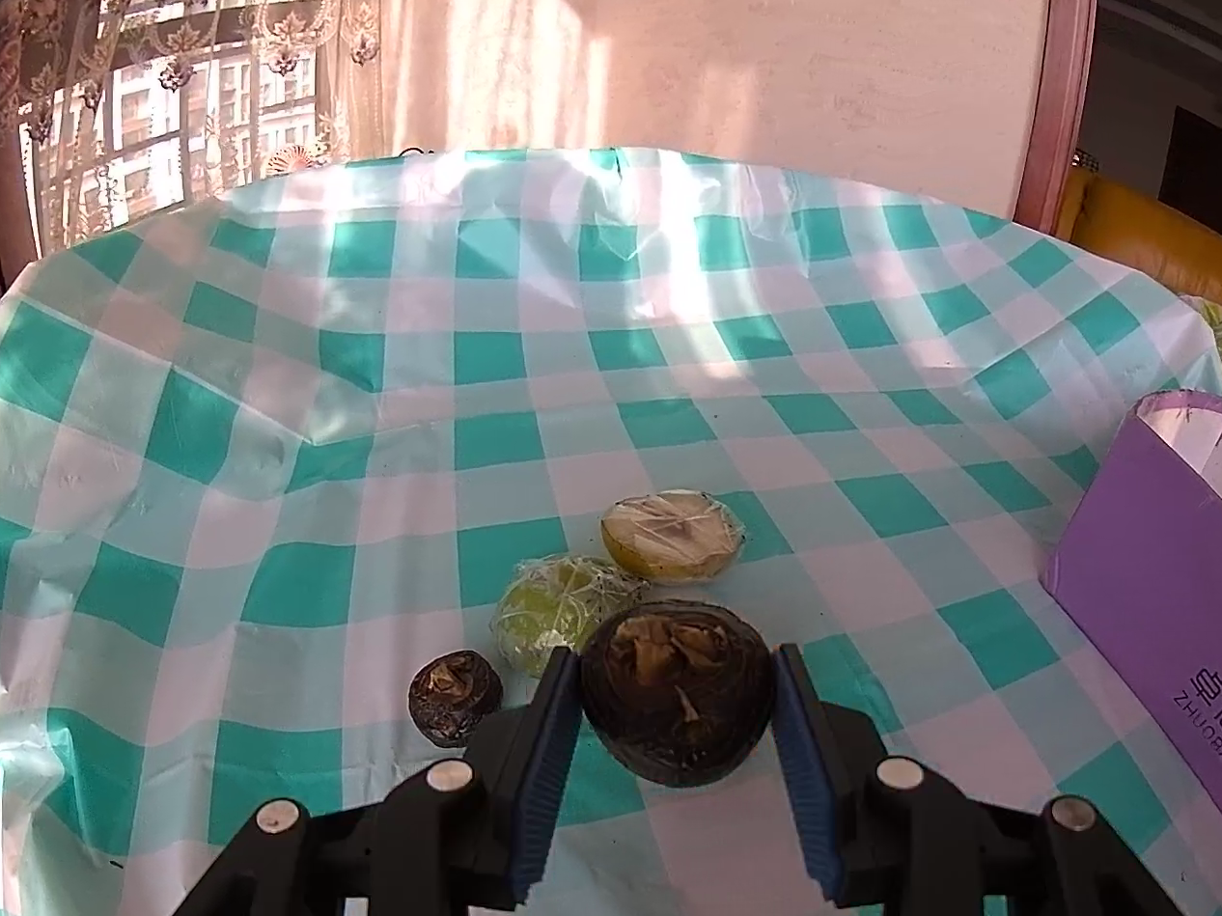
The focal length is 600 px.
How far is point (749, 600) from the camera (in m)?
0.28
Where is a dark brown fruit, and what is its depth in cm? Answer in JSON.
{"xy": [678, 681], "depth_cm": 10.6}
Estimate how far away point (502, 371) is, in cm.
43.5
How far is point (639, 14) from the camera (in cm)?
77.2
